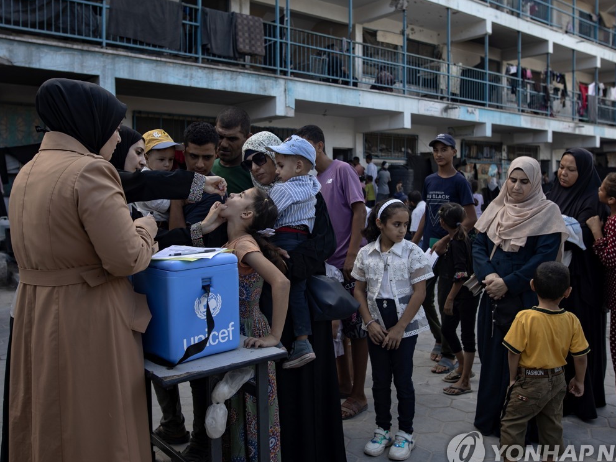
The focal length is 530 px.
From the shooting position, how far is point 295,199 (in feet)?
8.67

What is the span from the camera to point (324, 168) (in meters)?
3.97

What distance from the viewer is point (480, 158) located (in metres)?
19.5

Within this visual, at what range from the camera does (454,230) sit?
4281mm

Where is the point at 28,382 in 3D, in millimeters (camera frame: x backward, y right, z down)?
(-1964, -1039, 561)

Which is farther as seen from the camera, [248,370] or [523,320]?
[523,320]

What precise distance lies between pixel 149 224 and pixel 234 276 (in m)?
0.40

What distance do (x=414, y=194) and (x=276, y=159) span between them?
523cm

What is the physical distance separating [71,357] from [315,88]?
10846 mm

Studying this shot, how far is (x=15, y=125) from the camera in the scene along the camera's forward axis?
32.0ft

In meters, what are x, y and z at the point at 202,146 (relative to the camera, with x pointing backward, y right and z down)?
(-2.97, -0.58, -0.47)

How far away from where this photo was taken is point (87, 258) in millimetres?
1902

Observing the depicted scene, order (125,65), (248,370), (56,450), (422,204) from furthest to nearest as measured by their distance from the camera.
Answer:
(125,65) → (422,204) → (248,370) → (56,450)

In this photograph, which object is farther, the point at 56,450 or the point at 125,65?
the point at 125,65

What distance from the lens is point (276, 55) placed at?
1157cm

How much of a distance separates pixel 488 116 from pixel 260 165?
15.5 metres

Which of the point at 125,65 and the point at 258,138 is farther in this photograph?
the point at 125,65

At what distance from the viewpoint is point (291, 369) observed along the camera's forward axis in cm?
276

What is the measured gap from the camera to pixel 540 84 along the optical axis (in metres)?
19.3

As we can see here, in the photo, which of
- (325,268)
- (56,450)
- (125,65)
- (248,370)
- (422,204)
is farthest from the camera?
(125,65)

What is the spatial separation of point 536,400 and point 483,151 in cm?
1826

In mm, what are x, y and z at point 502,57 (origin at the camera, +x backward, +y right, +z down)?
(-20379, 7350, -6552)

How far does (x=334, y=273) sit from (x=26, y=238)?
6.95 feet
